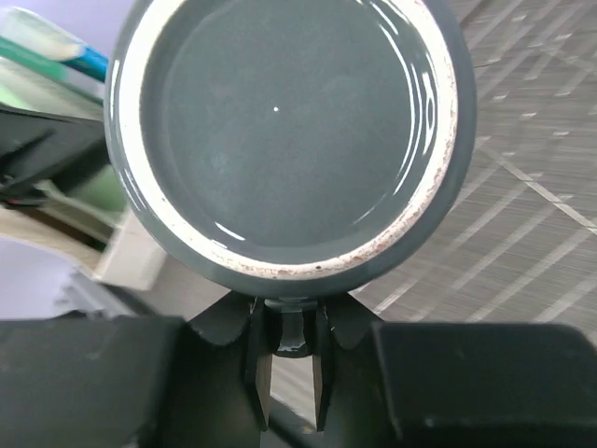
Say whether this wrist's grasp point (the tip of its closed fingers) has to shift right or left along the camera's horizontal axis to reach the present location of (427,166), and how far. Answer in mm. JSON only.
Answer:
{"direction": "right", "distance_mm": 31}

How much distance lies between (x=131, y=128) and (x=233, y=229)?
32 mm

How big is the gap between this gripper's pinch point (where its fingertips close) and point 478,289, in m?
0.25

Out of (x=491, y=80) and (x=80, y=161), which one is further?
(x=491, y=80)

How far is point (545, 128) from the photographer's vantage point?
0.35 metres

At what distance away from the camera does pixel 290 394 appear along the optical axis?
1.311 feet

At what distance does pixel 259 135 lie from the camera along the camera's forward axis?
8.4cm

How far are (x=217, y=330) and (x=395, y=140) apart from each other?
0.186 ft

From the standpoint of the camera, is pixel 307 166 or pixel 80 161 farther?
pixel 80 161

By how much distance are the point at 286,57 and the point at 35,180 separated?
0.25 m

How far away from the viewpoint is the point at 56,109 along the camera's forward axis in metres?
0.50

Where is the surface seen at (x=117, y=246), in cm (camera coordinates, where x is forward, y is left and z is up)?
(53.0, 26.7, -3.4)

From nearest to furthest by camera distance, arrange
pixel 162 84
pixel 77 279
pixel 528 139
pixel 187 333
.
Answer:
pixel 187 333 → pixel 162 84 → pixel 528 139 → pixel 77 279

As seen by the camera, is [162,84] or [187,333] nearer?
[187,333]

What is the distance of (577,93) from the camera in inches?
13.47

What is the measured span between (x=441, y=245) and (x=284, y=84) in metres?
0.32

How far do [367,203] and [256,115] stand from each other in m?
0.03

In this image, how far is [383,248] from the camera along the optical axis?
8.2 cm

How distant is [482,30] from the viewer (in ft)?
1.37

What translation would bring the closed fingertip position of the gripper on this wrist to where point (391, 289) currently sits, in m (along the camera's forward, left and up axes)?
(0.228, -0.097, -0.050)

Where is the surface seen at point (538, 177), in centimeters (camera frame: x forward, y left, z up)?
(33.7, -22.2, 4.3)

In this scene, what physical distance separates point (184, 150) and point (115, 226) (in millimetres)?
539

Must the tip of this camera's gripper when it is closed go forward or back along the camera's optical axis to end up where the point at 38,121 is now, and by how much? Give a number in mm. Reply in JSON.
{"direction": "forward", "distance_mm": 108}

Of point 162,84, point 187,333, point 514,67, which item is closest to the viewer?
point 187,333

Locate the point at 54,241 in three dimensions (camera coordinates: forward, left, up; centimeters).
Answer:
(54.8, 37.2, -2.7)

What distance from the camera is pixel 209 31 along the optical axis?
0.269 ft

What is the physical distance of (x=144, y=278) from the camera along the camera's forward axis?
1.906ft
